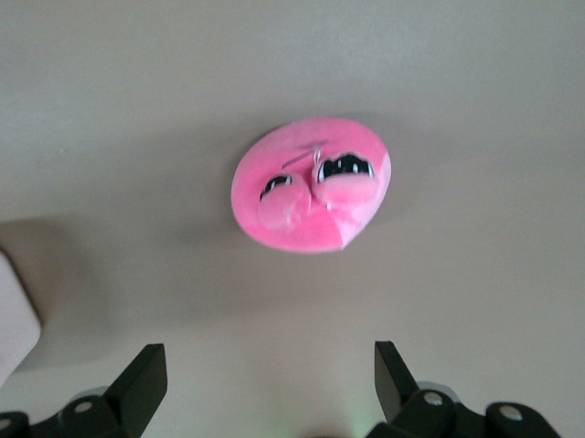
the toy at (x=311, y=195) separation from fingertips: 18 cm.
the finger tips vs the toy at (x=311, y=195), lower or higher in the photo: Lower.
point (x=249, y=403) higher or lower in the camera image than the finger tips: Lower.
